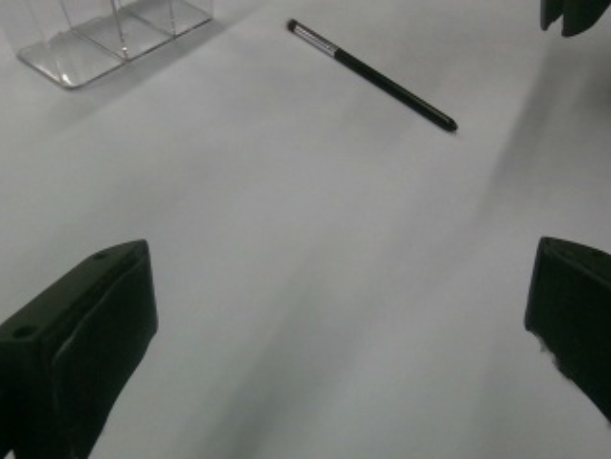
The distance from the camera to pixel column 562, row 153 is 26.3 centimetres.
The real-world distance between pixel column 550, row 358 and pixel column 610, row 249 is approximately 8.2 centimetres.
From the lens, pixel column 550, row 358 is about 18.1 centimetres away.
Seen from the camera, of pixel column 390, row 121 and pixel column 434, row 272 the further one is pixel column 390, row 121.
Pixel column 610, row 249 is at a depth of 22.1 centimetres.
